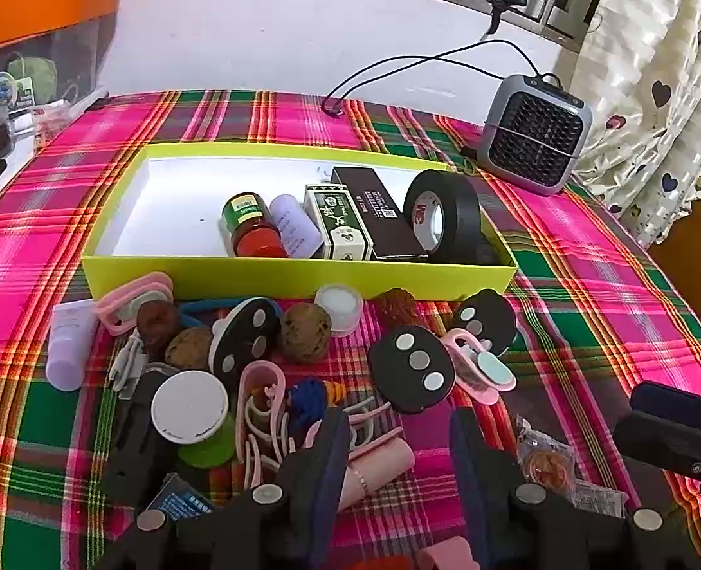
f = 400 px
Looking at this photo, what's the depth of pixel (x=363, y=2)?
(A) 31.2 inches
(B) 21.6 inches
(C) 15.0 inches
B
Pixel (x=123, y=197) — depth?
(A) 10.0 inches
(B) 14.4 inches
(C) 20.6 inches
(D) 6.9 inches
A
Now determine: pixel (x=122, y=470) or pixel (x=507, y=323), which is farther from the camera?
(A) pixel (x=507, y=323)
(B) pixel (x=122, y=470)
A
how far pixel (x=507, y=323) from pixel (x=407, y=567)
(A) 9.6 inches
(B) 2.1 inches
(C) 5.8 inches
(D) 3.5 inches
C
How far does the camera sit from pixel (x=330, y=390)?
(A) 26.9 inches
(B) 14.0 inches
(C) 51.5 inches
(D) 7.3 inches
D
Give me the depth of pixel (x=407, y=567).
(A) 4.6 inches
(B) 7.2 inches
A
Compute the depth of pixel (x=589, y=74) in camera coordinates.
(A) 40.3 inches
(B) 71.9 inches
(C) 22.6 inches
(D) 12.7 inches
C
